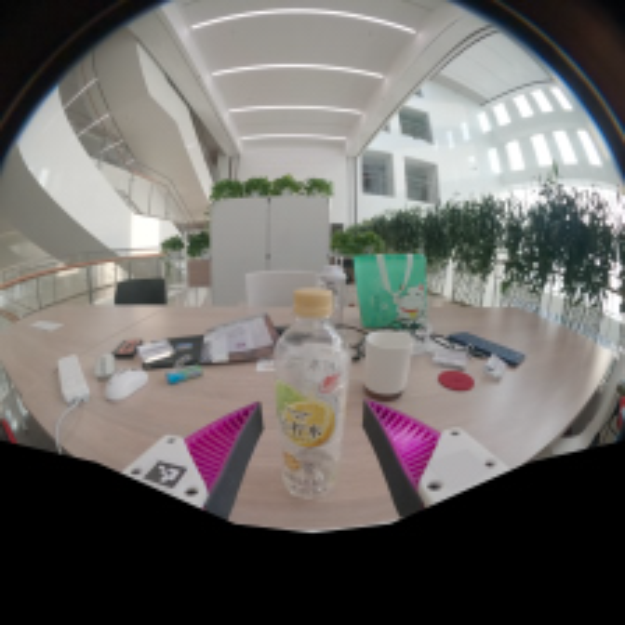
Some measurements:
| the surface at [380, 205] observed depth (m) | 7.90 |
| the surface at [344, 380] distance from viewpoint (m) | 0.18 |
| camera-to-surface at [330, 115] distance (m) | 5.88 |
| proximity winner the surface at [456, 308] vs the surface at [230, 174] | surface at [456, 308] |
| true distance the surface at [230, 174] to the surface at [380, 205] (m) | 5.68 |
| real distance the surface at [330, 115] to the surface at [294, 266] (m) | 6.36 |
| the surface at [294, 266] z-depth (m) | 3.10 |
